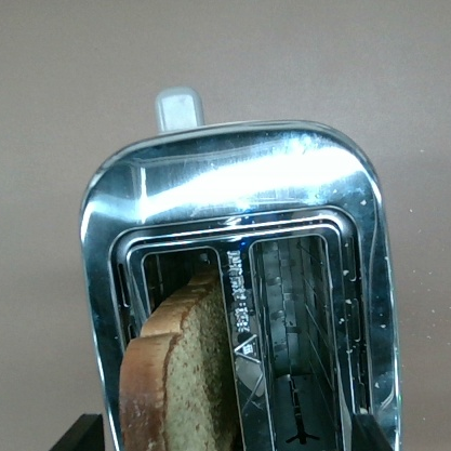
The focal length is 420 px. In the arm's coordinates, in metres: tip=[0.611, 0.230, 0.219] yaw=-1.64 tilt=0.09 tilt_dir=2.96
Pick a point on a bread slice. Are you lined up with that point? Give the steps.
Bread slice: at (178, 406)
Going straight down, the gripper lands at: (236, 371)
Gap right in the image ≈ -0.023 m
Gap up in the image ≈ -0.003 m
Image right, in the arm's axes = (cos(yaw), sin(yaw)) = (cos(-1.64), sin(-1.64)) = (-0.069, -0.998)
Image up, in the arm's axes = (-sin(yaw), cos(yaw)) = (0.998, -0.069)
Move = gap right × image right + gap up × image up = -0.023 × (-0.069, -0.998) + (-0.003) × (0.998, -0.069) = (-0.001, 0.023) m
New position = tip + move = (0.611, 0.230) + (-0.001, 0.023) = (0.610, 0.253) m
Distance to move = √((-0.001)² + 0.023²) = 0.023 m
Lined up (within 0.02 m)? 0.023 ≥ 0.02, so no
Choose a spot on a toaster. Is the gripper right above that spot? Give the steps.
Toaster: at (272, 204)
Going straight down, the gripper lands at: (236, 371)
Gap right in the image ≈ 0.019 m
Gap up in the image ≈ 0.082 m
Image right, in the arm's axes = (cos(yaw), sin(yaw)) = (cos(-1.64), sin(-1.64)) = (-0.069, -0.998)
Image up, in the arm's axes = (-sin(yaw), cos(yaw)) = (0.998, -0.069)
Move = gap right × image right + gap up × image up = 0.019 × (-0.069, -0.998) + 0.082 × (0.998, -0.069) = (0.081, -0.025) m
New position = tip + move = (0.611, 0.230) + (0.081, -0.025) = (0.692, 0.205) m
Distance to move = √(0.081² + (-0.025)²) = 0.085 m
Lined up (within 0.02 m)? 0.085 ≥ 0.02, so no
